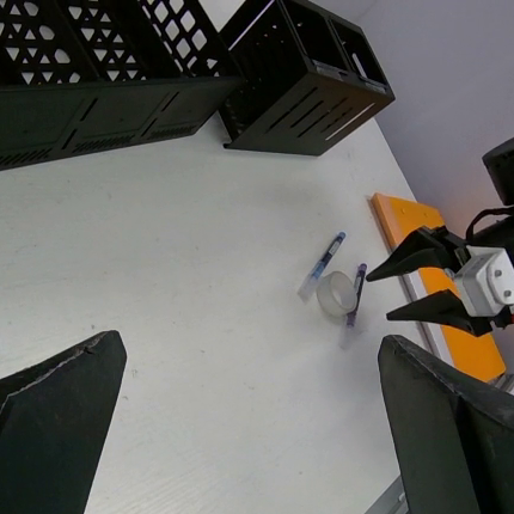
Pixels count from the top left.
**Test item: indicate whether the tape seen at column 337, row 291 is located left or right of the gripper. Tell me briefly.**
I'd say right.

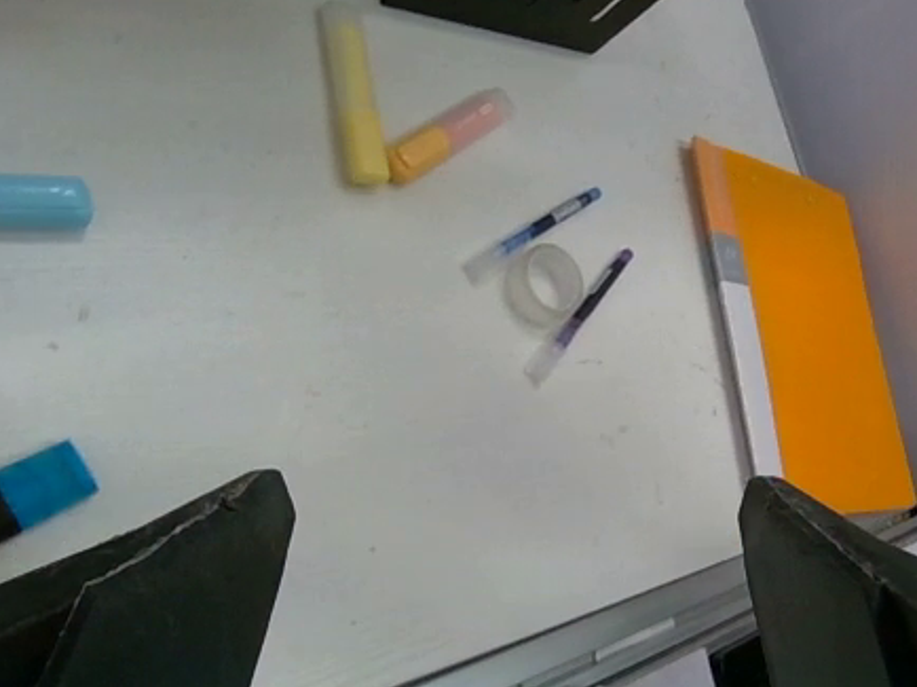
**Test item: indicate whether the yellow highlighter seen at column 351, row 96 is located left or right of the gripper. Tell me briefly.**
I'd say left.

